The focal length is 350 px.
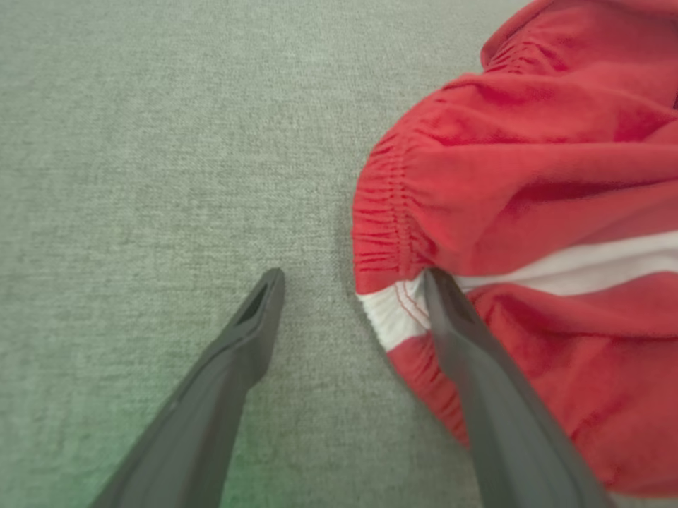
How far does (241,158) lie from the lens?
0.404ft

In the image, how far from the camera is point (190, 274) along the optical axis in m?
0.102

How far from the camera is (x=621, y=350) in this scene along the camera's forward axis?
81mm

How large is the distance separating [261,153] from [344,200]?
3.5 centimetres

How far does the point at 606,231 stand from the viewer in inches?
3.40

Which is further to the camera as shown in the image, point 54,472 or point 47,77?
point 47,77

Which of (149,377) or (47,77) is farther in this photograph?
(47,77)

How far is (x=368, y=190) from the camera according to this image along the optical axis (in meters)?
0.099

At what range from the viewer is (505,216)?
0.294 ft

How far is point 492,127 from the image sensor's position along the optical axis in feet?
0.298

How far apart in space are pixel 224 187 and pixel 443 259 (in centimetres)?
7.5

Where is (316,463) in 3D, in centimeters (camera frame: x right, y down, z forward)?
(-0.6, 5.4, 8.5)

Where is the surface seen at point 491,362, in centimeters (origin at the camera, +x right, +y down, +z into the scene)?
(3.2, 2.2, 6.8)

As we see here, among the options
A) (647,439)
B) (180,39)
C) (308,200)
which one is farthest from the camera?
(180,39)

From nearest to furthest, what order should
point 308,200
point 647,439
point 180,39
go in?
point 647,439, point 308,200, point 180,39

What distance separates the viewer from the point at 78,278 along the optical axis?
9.8cm

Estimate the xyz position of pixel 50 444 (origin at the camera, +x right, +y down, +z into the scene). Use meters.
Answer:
(-0.071, 0.047, 0.080)

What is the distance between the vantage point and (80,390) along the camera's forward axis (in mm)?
86

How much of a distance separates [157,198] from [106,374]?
0.055 meters

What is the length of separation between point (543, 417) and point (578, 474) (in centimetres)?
1.0

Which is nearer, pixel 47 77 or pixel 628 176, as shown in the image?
pixel 628 176

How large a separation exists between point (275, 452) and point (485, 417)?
0.174 ft

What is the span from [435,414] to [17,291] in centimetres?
12.1
